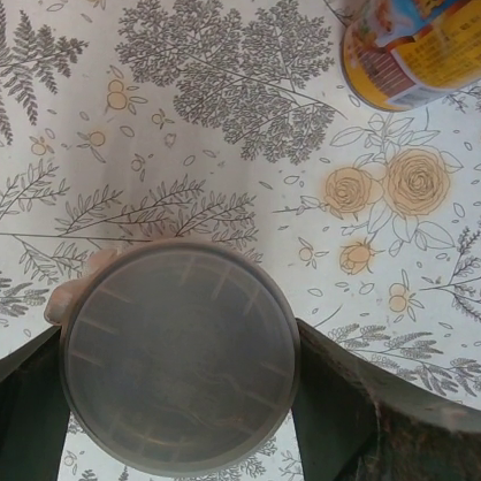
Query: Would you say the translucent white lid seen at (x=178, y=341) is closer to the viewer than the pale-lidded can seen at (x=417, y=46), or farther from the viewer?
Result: Closer.
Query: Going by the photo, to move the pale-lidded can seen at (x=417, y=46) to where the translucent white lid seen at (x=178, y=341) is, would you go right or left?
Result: Left.
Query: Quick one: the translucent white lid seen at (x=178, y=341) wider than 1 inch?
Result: Yes.
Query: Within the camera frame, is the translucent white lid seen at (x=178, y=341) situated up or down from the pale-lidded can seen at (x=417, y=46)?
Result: Down.
